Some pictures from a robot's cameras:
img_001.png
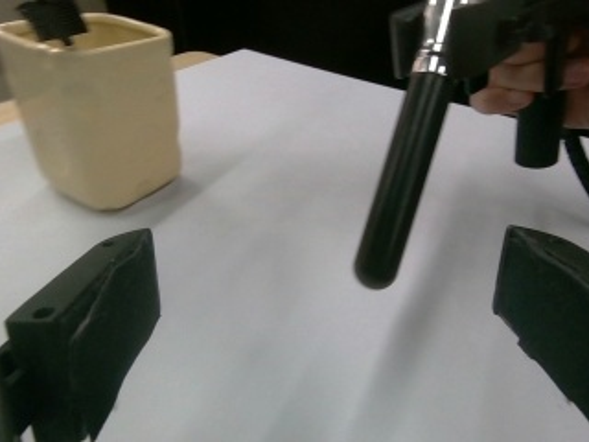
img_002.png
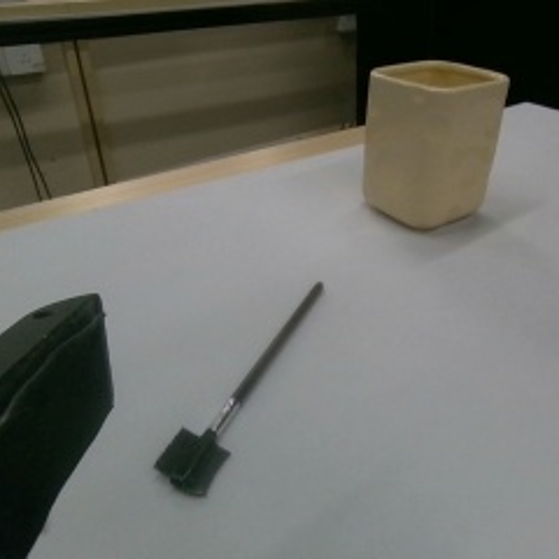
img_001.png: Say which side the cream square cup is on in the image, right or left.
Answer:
Left
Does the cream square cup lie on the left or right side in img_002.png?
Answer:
Right
